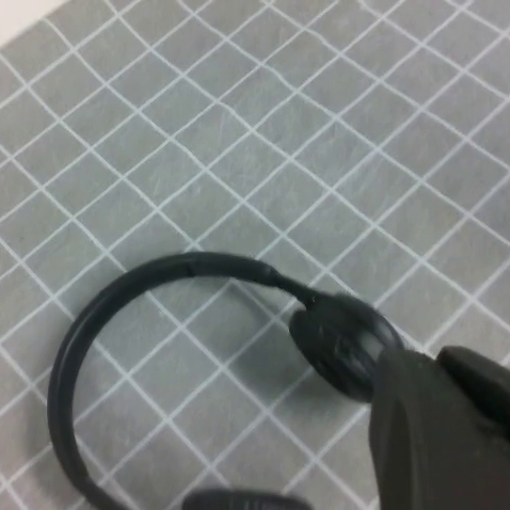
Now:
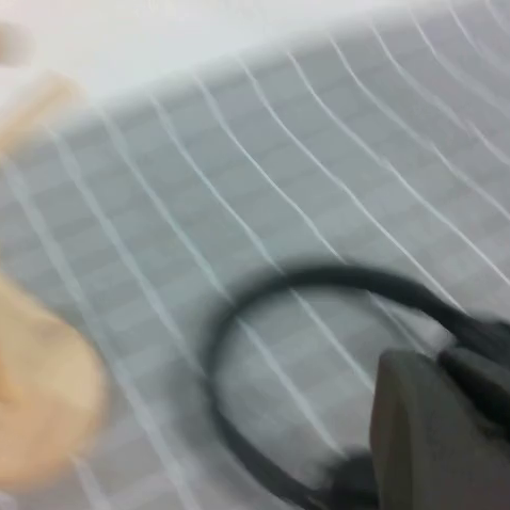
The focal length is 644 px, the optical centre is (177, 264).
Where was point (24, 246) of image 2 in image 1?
out of view
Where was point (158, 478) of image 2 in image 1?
out of view
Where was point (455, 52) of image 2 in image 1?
out of view
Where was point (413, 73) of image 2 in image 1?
out of view
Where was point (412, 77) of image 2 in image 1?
out of view
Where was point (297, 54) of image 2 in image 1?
out of view
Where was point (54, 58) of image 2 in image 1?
out of view
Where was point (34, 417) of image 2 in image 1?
out of view
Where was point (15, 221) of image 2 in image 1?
out of view
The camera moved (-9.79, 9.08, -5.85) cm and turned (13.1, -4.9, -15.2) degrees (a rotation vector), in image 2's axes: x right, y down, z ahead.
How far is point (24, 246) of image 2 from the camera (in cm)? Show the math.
In image 1: out of view, so can't triangulate
Estimated depth ≈ 52.2 cm
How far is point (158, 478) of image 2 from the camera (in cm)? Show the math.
In image 1: out of view, so can't triangulate
Estimated depth ≈ 39.2 cm
